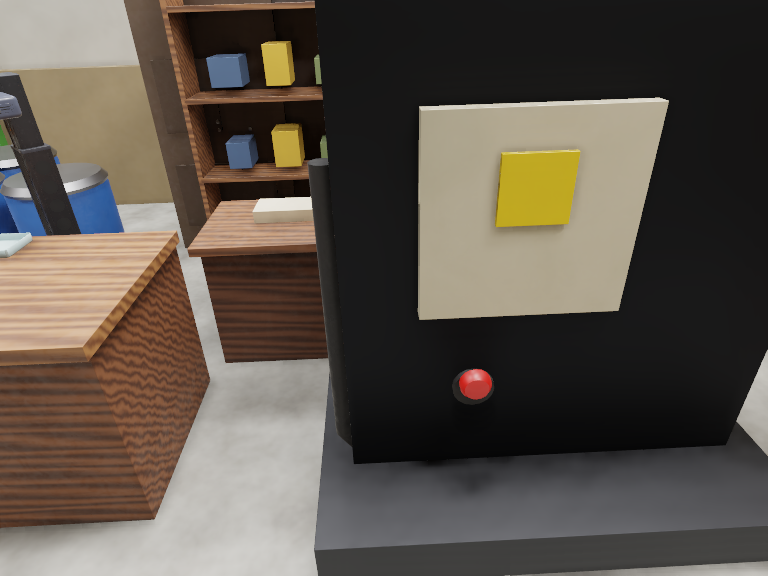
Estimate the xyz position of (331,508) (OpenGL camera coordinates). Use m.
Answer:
(-0.163, -0.683, -1.548)

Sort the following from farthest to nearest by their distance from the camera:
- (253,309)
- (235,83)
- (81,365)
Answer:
(235,83) > (253,309) > (81,365)

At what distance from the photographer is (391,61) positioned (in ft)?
3.539

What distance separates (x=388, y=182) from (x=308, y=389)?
1.355 m

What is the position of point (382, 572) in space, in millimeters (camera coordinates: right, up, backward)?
(-4, -852, -1497)

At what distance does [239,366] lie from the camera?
2461mm

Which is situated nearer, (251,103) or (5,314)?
(5,314)

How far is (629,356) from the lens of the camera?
1.508m

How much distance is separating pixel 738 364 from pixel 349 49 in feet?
4.798

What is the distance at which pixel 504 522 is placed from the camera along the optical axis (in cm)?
149.0

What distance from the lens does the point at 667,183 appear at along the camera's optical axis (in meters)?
1.240

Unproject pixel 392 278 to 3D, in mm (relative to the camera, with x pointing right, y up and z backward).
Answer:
(23, 26, -1343)

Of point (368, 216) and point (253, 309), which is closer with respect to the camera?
point (368, 216)

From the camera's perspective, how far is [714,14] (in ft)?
3.470

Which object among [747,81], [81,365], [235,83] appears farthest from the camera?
[235,83]

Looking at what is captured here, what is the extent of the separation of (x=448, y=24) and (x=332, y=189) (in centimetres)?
44.0

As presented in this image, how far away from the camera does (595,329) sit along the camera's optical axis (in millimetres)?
1453

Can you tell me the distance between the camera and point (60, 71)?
3.998 m

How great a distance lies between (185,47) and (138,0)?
37.5cm

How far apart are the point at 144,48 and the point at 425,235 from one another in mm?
2712

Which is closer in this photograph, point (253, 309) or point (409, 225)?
point (409, 225)

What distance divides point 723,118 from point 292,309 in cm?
176.9

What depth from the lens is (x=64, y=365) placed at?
1394mm
